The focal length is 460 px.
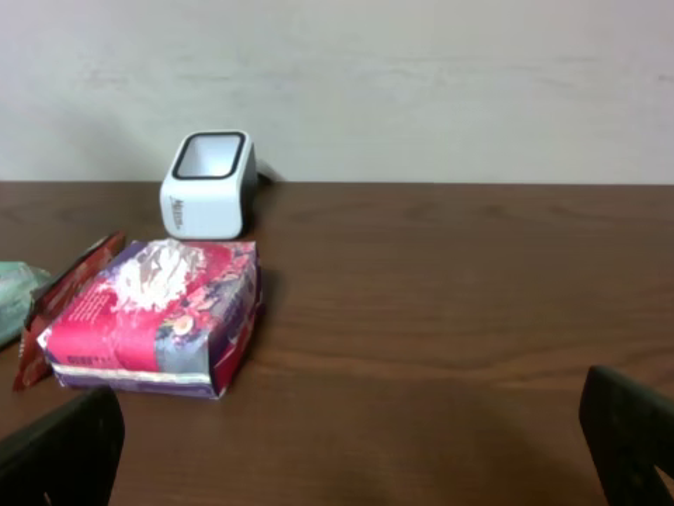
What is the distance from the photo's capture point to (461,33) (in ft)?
1.673

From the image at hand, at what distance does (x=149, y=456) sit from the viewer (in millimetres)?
277

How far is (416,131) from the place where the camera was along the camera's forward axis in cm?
57.4

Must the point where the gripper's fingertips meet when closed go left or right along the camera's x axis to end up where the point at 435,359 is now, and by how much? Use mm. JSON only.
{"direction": "right", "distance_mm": 72}

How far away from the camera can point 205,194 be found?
0.470m

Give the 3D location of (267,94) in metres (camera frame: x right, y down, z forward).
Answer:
(-0.088, -0.199, 0.573)

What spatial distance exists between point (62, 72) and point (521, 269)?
0.610m

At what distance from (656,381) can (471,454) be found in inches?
5.76

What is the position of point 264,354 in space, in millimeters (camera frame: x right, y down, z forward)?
(-55, 77, 347)

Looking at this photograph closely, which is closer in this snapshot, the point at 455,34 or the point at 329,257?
the point at 329,257

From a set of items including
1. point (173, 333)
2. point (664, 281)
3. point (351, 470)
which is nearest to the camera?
point (351, 470)

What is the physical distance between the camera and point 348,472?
0.855ft

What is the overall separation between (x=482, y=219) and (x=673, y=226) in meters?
0.198

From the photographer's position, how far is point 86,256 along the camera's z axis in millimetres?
410

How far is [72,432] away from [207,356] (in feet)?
0.712

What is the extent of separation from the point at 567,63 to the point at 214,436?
0.526 metres

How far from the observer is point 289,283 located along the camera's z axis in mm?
426

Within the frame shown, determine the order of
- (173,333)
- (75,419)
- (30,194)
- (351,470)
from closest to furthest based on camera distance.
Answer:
(75,419) → (351,470) → (173,333) → (30,194)

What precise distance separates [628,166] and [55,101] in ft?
2.476

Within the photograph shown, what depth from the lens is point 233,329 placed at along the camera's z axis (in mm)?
315

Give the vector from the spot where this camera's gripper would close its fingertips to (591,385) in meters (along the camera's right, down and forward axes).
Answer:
(0.051, -0.008, -0.004)

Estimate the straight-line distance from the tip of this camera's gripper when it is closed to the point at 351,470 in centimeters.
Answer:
19.0

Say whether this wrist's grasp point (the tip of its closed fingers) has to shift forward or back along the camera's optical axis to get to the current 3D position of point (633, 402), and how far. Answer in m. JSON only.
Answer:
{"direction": "back", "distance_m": 0.018}

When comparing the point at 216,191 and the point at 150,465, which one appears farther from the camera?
the point at 216,191

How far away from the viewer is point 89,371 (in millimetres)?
303

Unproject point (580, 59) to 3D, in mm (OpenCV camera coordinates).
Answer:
(276, -219, 509)
